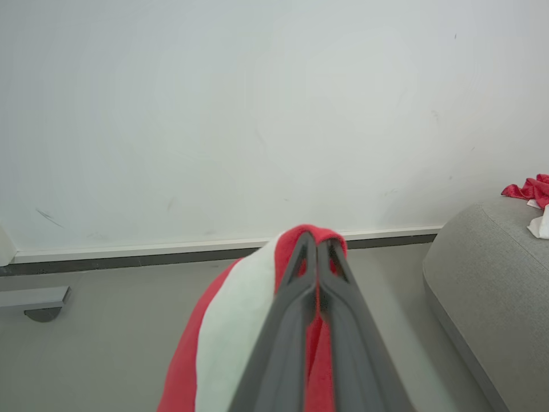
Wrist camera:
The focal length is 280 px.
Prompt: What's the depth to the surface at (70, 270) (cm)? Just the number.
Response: 76.3

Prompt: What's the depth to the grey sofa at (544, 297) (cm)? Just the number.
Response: 36.9

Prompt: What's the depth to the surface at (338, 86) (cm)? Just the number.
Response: 58.3

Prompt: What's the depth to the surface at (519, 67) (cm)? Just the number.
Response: 58.8

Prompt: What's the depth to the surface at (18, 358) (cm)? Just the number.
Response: 58.5

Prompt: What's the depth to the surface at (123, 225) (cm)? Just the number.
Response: 71.7

